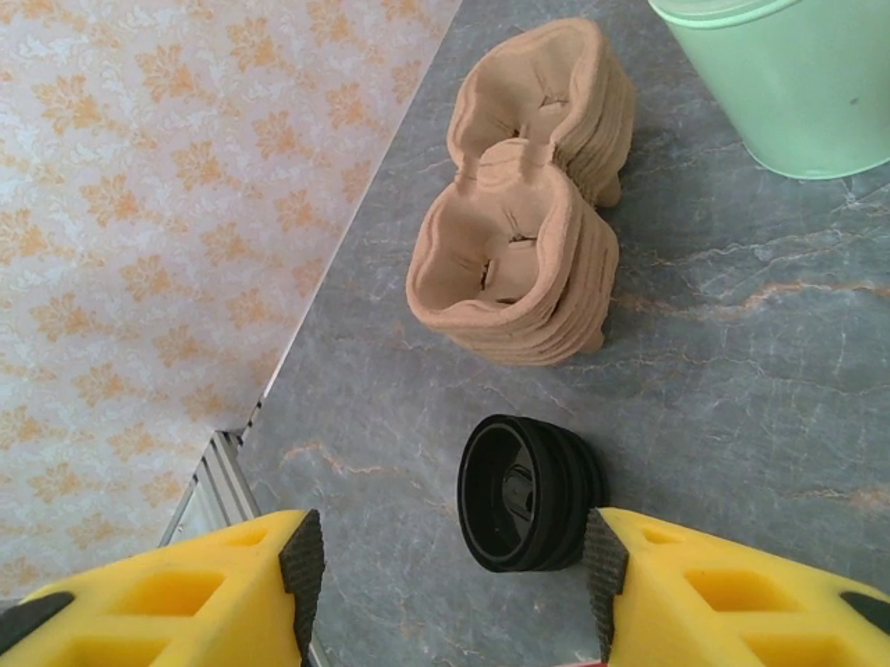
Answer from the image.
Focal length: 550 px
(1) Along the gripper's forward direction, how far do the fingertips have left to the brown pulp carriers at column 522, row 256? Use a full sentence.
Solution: To be level with the brown pulp carriers at column 522, row 256, the gripper must still advance 260 mm.
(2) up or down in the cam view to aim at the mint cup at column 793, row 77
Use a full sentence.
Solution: In this camera frame, the fingers aim at the mint cup at column 793, row 77 once they move up.
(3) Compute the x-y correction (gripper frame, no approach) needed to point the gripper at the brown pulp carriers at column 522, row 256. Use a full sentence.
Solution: To center the brown pulp carriers at column 522, row 256 on the tool axis, the gripper moves 45 mm to the right and 36 mm down.
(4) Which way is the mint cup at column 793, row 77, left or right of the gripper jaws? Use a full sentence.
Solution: Relative to the end effector, the mint cup at column 793, row 77 falls on the right.
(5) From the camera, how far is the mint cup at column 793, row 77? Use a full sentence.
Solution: Looking through the camera, the mint cup at column 793, row 77 is about 232 mm away.
